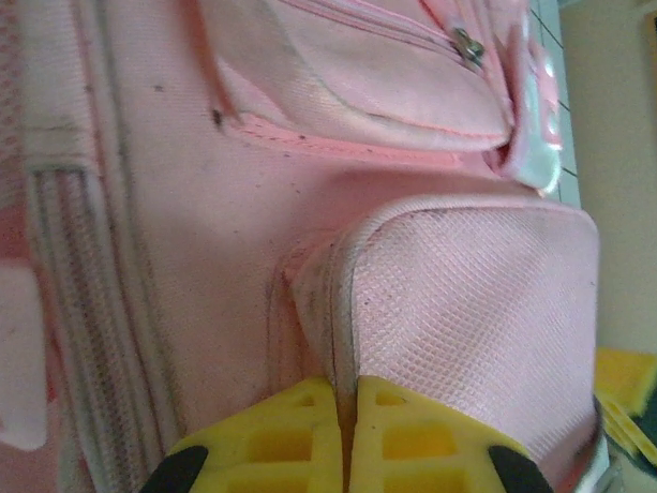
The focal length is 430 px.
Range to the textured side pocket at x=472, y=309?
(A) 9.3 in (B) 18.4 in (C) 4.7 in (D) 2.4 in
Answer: (C) 4.7 in
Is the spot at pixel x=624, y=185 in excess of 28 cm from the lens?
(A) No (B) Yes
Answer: (B) Yes
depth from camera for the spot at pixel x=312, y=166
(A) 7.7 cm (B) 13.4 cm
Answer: (B) 13.4 cm
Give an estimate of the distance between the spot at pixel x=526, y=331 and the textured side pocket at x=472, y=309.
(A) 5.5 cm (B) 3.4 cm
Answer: (B) 3.4 cm
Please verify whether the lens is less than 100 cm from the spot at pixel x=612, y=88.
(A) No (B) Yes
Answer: (B) Yes
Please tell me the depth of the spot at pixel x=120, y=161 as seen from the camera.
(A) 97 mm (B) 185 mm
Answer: (A) 97 mm
